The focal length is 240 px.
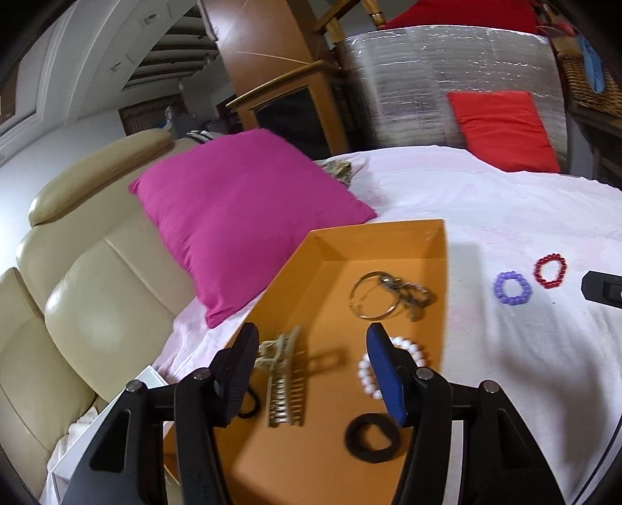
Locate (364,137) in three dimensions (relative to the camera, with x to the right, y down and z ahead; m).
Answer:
(0.244, -0.591, 0.960)

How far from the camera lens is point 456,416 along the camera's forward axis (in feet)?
0.20

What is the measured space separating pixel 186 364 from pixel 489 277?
17.47 inches

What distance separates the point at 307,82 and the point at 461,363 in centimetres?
92.8

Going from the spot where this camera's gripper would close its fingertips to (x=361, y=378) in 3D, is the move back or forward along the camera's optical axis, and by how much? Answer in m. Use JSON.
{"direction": "forward", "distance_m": 0.071}

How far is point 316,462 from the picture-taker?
151 millimetres

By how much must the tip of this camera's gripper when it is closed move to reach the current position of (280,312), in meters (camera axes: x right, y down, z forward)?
(-0.038, 0.022, 0.167)

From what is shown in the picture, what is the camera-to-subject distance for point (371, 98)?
821mm

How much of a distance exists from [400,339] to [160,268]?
0.41m

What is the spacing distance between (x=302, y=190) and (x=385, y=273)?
9.04 inches

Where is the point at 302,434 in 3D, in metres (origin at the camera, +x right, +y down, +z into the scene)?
(-0.007, 0.151, 0.176)

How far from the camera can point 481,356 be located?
0.17m

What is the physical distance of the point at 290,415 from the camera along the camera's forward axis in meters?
0.19

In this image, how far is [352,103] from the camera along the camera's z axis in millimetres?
860

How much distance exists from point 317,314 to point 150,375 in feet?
0.93

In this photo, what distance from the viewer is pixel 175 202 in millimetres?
349

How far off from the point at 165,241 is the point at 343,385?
0.36 m

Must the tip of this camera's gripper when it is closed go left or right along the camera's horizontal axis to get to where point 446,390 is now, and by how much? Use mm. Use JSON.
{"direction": "right", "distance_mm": 46}

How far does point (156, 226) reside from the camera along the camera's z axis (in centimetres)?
36.7

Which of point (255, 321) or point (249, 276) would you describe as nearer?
point (255, 321)

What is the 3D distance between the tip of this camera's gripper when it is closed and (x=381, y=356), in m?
0.05

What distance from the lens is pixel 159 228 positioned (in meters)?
0.36

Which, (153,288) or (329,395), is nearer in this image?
(329,395)

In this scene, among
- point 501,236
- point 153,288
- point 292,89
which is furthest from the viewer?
point 292,89

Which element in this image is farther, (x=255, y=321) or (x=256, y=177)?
(x=256, y=177)

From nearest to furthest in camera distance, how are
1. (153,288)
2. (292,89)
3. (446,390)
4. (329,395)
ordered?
(446,390)
(329,395)
(153,288)
(292,89)

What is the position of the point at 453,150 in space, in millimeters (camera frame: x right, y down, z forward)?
(410, -336, 539)
